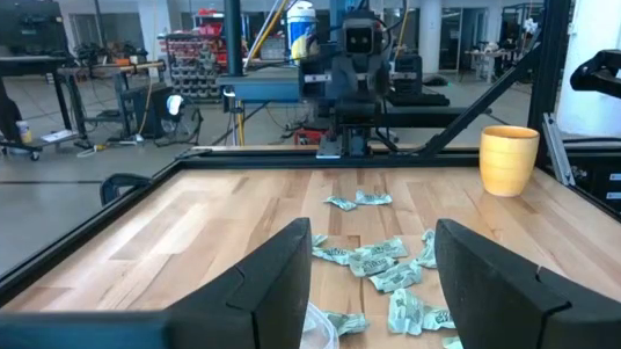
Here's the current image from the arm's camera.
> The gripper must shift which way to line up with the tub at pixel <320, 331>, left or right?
left
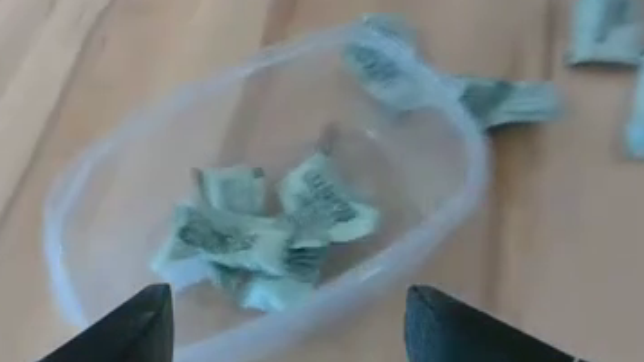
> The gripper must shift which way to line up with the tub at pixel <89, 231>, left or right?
left
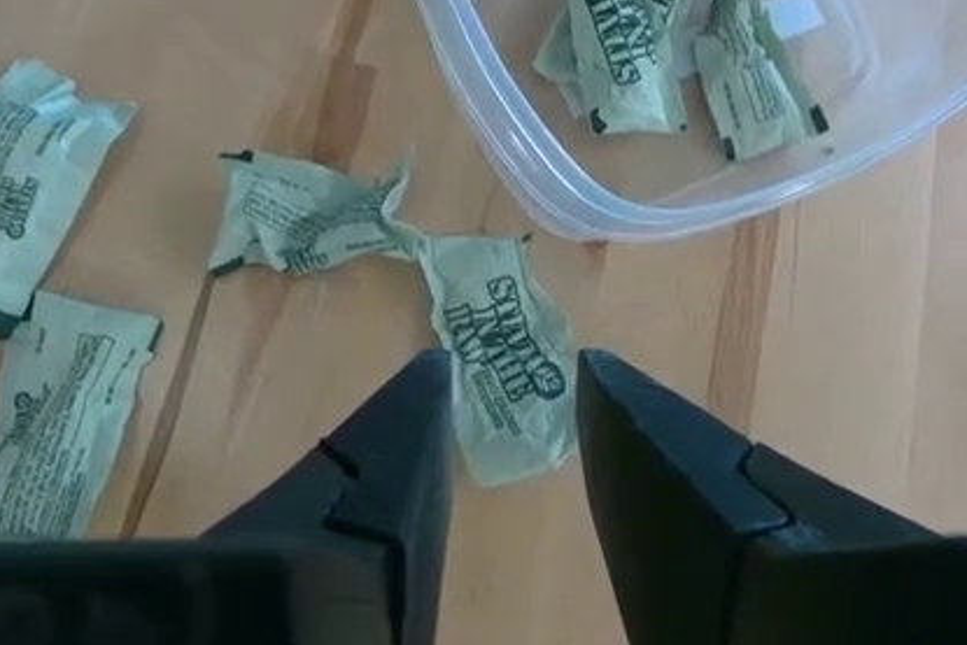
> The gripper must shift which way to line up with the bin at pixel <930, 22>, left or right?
right
